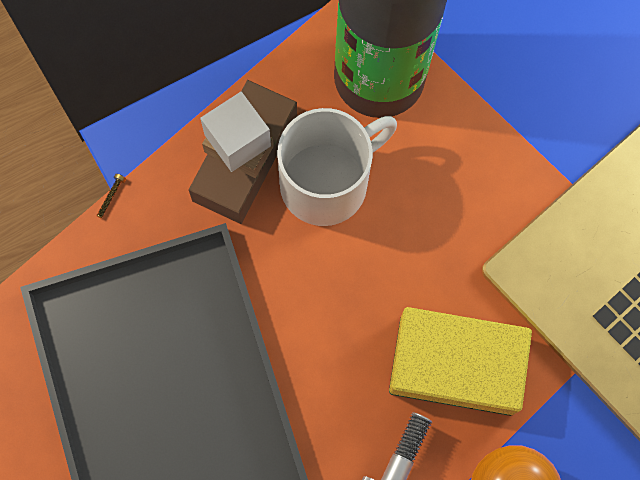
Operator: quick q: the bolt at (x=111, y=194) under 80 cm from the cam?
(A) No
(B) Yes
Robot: (A)
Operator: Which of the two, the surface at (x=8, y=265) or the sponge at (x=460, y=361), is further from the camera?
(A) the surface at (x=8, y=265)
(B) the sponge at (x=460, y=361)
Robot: (A)
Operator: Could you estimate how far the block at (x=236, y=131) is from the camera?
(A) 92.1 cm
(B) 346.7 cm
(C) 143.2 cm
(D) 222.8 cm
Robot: (A)
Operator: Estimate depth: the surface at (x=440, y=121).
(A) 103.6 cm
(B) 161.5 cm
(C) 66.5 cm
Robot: (A)
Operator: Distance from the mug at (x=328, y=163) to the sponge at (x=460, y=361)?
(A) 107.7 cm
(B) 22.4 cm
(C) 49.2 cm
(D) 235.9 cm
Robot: (B)
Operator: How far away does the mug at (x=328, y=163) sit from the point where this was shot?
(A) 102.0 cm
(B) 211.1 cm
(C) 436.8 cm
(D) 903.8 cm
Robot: (A)
